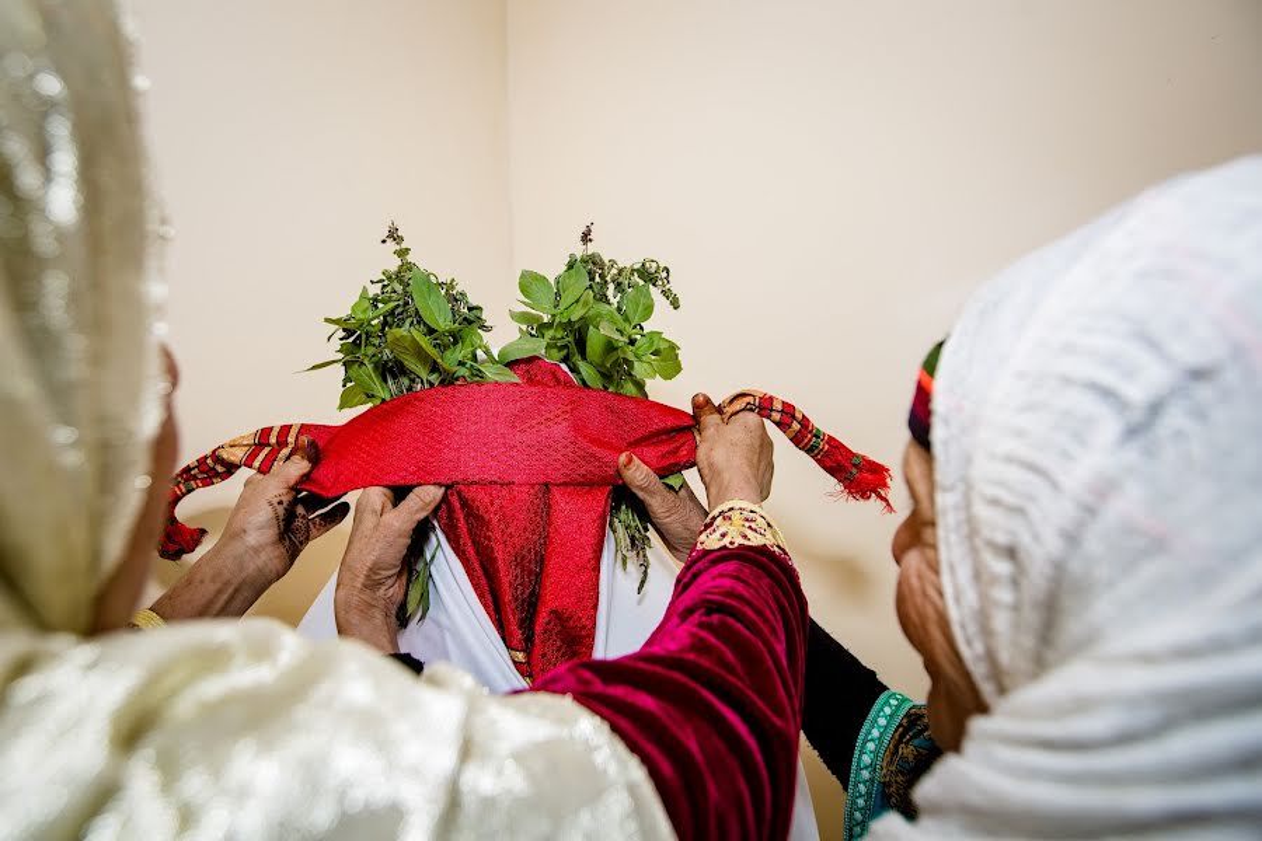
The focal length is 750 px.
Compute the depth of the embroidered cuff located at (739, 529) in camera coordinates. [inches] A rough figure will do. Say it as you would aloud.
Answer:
Twenty-six inches
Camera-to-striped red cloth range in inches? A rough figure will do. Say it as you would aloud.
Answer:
Twenty-eight inches
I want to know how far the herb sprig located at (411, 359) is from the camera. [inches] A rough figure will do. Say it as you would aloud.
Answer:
Thirty inches
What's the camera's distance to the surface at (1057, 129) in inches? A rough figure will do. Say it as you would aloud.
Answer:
Thirty-nine inches
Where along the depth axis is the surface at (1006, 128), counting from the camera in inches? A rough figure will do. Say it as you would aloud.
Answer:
Forty inches
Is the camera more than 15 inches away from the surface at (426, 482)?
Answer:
Yes
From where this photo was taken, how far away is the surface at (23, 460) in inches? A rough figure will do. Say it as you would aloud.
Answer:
Twelve inches
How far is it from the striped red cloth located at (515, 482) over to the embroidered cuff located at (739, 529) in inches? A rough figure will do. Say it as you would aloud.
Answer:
Eight inches
